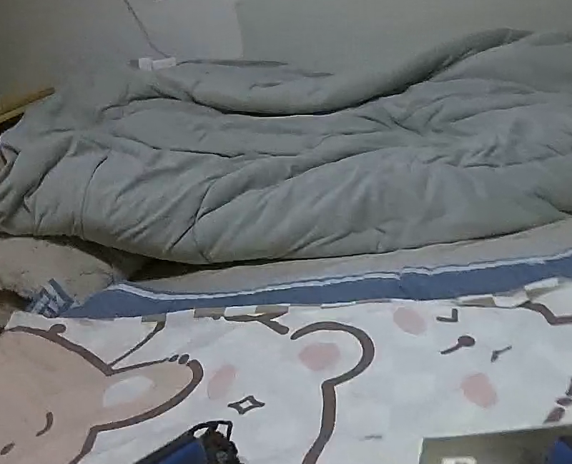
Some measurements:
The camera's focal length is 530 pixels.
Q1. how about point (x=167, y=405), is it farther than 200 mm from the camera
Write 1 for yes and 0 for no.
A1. 1

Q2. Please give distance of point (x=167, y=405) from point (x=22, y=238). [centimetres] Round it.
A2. Approx. 45 cm.

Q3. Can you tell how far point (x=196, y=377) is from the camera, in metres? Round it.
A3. Approx. 0.54 m.

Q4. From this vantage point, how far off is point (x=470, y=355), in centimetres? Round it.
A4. Approx. 48 cm.

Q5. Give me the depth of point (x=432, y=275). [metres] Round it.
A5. Approx. 0.65 m.

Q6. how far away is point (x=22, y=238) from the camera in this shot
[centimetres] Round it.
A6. Approx. 80 cm.

